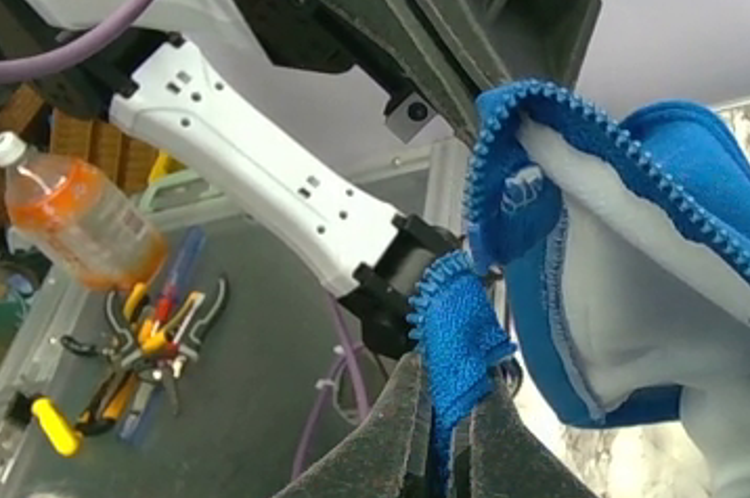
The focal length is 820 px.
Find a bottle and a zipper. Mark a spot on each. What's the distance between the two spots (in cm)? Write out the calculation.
Bottle: pixel (74, 214), depth ~ 81.2 cm
Zipper: pixel (493, 126), depth ~ 14.0 cm
Offset across the image ~ 41.7 cm
Depth offset = 81.2 - 14.0 = 67.2 cm
Total distance = sqrt(offset across the image**2 + depth offset**2) = sqrt(41.7**2 + 67.2**2) = 79.1 cm
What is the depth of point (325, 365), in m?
0.723
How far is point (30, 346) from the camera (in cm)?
90.5
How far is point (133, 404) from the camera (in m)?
0.771
